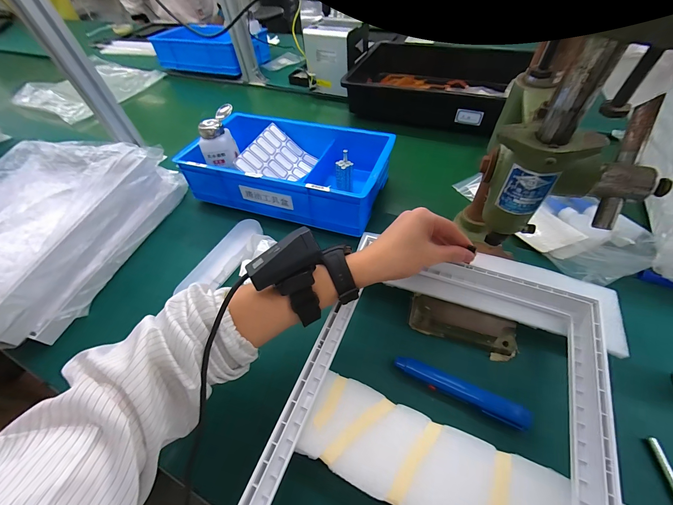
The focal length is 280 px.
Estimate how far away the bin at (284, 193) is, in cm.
51.4
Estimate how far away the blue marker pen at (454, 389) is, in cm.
32.0
